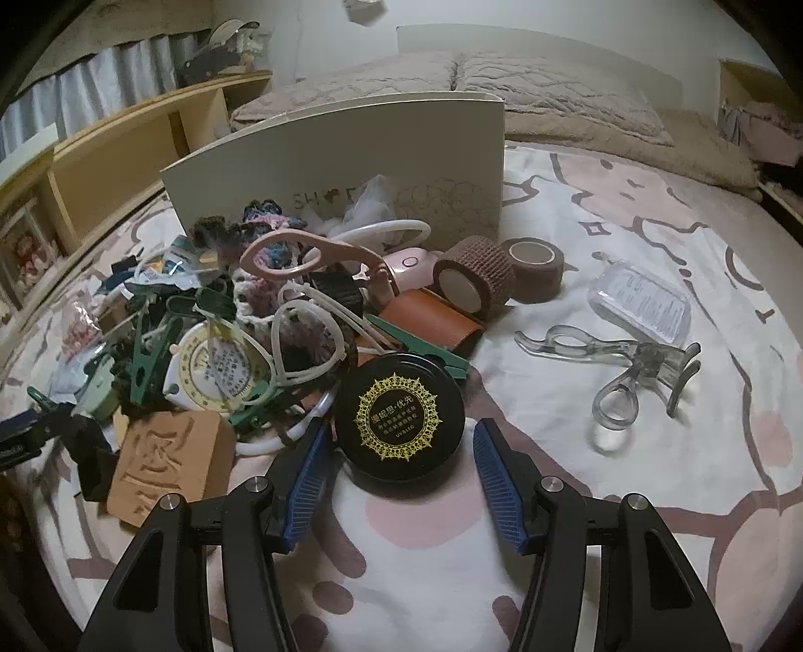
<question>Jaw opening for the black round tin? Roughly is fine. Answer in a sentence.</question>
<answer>The breadth of the black round tin is about 0.05 metres.</answer>
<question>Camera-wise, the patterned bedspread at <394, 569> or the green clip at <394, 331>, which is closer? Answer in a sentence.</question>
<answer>From the camera's viewpoint, the closer of the patterned bedspread and the green clip at <394, 331> is the patterned bedspread.</answer>
